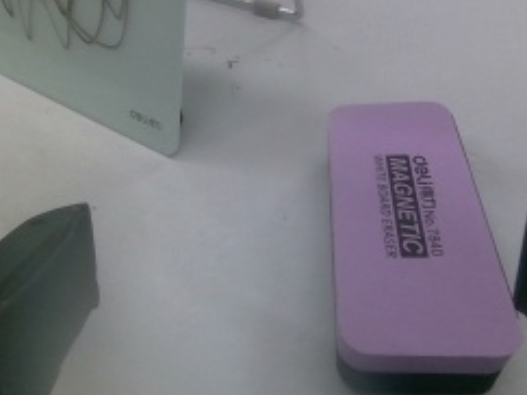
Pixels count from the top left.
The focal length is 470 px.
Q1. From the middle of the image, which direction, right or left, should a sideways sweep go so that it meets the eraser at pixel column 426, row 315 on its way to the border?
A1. right

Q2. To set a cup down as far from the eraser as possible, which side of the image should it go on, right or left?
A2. left

